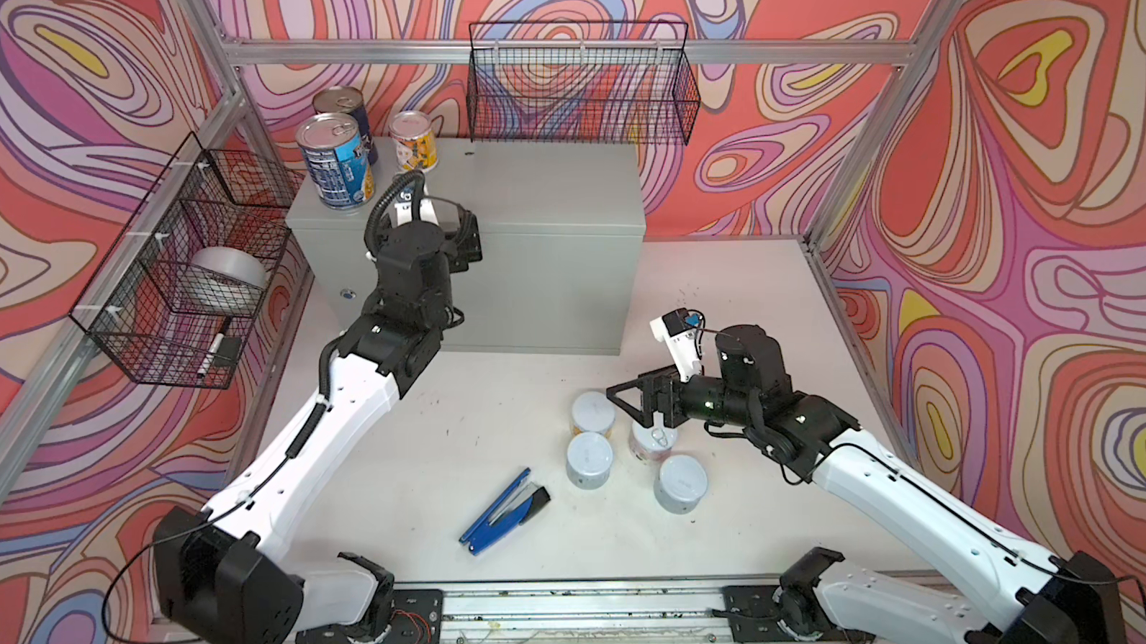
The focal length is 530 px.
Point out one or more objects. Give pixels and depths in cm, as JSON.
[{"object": "white tape roll", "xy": [225, 275], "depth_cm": 72.9}]
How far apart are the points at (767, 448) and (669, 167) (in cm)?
72.8
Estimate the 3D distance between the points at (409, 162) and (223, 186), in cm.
33.1
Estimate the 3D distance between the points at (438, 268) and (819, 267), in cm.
106.0
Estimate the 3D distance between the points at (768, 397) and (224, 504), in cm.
53.8
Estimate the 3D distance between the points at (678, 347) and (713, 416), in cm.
9.7
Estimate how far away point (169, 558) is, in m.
0.40
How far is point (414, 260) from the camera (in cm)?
51.6
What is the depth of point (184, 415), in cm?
83.4
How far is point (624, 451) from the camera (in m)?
0.91
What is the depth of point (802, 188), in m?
1.20
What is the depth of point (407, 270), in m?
0.51
